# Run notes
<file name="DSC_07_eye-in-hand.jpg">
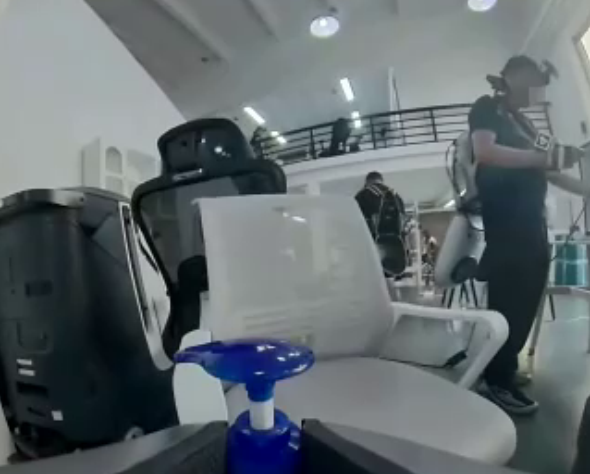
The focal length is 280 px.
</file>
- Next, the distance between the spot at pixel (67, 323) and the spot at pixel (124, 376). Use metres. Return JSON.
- {"answer_m": 0.306}
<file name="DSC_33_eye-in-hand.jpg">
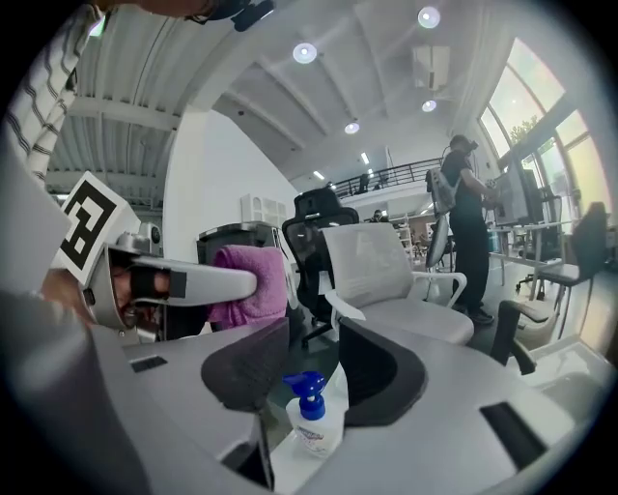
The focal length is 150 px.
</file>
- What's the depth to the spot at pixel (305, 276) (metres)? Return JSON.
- {"answer_m": 1.063}
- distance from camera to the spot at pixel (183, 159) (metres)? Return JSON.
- {"answer_m": 0.890}
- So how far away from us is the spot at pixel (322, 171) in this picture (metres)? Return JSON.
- {"answer_m": 6.130}
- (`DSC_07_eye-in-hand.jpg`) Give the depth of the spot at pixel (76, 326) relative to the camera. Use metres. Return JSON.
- {"answer_m": 0.719}
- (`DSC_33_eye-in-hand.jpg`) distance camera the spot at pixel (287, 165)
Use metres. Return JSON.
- {"answer_m": 6.076}
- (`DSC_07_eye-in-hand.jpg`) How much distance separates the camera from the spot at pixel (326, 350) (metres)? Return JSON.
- {"answer_m": 0.673}
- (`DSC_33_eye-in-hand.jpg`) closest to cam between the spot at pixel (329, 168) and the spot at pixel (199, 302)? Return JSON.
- {"answer": "spot at pixel (199, 302)"}
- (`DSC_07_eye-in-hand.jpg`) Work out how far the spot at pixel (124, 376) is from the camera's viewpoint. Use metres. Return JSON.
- {"answer_m": 0.842}
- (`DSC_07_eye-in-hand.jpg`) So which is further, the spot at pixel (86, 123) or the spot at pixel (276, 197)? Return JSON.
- {"answer": "spot at pixel (86, 123)"}
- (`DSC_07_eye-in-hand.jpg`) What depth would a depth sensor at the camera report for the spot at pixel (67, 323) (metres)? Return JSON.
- {"answer_m": 0.702}
